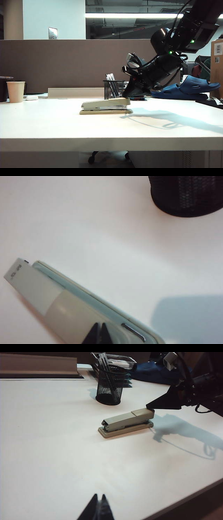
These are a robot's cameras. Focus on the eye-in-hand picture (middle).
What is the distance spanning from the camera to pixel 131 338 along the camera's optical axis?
10.8 centimetres

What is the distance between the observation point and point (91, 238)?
0.651ft

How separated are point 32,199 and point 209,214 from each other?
0.755ft

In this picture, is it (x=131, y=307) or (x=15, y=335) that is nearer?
(x=131, y=307)

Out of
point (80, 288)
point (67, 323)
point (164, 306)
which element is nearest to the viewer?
point (67, 323)

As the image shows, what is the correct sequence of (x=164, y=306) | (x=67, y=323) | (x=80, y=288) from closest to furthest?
1. (x=67, y=323)
2. (x=164, y=306)
3. (x=80, y=288)

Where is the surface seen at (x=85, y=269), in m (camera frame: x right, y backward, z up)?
(-0.025, -0.185, -0.010)

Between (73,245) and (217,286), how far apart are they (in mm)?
142

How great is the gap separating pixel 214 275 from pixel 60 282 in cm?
13.7

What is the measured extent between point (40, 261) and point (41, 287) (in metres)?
0.08

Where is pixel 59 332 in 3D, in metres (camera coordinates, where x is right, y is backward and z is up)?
(-0.033, -0.120, -0.045)

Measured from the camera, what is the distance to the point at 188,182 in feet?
0.46

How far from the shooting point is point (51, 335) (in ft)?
0.56

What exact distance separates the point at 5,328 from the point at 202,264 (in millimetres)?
196

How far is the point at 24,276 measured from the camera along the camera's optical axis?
0.534 feet

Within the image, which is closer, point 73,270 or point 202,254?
point 202,254

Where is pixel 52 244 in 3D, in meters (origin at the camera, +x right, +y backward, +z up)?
(-0.068, -0.218, 0.018)

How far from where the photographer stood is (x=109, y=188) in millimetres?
217

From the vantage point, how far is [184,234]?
15.9cm

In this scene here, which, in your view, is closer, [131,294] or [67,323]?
[67,323]

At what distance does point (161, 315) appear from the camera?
14.1 centimetres

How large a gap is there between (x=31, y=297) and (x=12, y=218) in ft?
0.56

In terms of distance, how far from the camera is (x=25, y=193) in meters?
0.28
